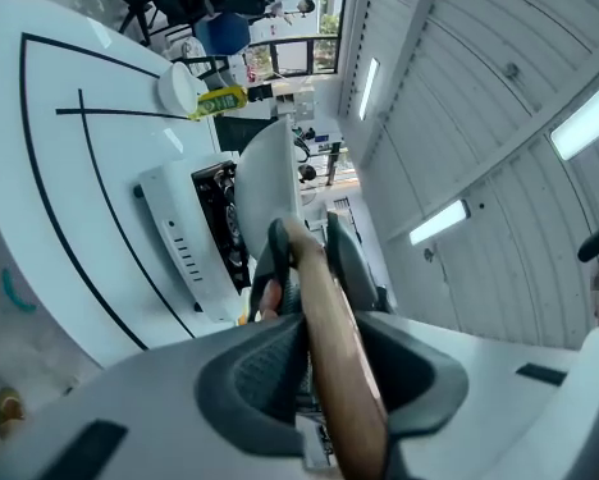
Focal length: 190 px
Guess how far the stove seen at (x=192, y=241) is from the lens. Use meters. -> The camera is 0.25 m from the stove seen at (x=192, y=241).
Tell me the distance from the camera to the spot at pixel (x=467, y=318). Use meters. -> Maybe 1.91 m.
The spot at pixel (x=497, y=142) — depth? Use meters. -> Maybe 1.07 m.
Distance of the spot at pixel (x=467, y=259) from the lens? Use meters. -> Depth: 1.82 m.
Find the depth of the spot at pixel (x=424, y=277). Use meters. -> Roughly 2.84 m from the viewpoint.
